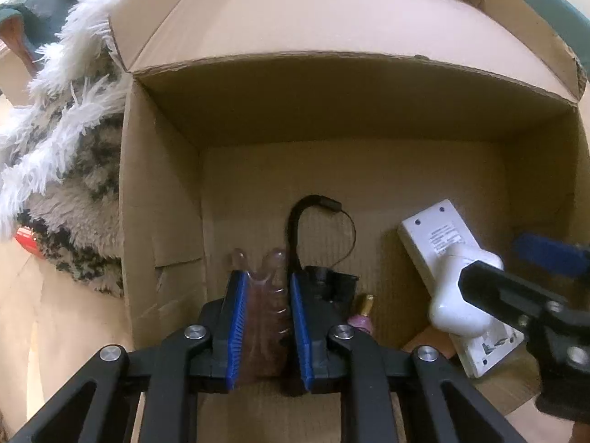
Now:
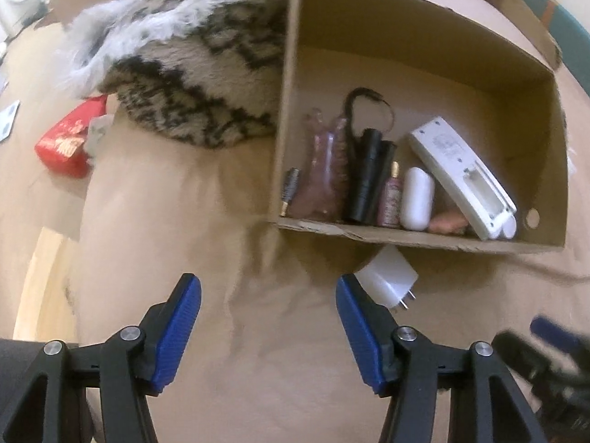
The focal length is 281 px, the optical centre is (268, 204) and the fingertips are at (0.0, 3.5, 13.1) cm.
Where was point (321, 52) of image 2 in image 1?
[247, 150]
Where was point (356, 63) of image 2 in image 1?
[301, 155]
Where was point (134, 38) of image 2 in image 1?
[19, 186]
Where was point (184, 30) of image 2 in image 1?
[57, 173]
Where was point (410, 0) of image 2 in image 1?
[343, 60]
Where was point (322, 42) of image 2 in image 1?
[241, 137]
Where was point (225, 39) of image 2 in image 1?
[97, 183]
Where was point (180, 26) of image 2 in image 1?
[53, 168]
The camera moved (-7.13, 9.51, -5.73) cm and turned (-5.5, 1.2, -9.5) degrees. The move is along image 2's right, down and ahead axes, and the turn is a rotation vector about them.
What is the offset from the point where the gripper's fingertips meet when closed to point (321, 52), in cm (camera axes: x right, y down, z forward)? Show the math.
In image 1: (247, 150)
Lens distortion: too large to triangulate
Depth by eye ≈ 25.0 cm
Right of the camera ≈ 5.3 cm
Down from the camera ≈ -15.3 cm
From the fingertips = (right, down, depth) − fingertips = (5.3, -15.3, 25.0) − (0.0, 3.5, 13.1) = (5.3, -18.8, 11.9) cm
Between the fingers? no
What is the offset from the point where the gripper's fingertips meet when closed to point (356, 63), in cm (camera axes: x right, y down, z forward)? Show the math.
In image 1: (301, 155)
Lens distortion: too large to triangulate
Depth by eye ≈ 24.9 cm
Right of the camera ≈ 8.9 cm
Down from the camera ≈ -14.2 cm
From the fingertips = (right, down, depth) − fingertips = (8.9, -14.2, 24.9) − (0.0, 3.5, 13.1) = (8.9, -17.7, 11.8) cm
Between the fingers? no
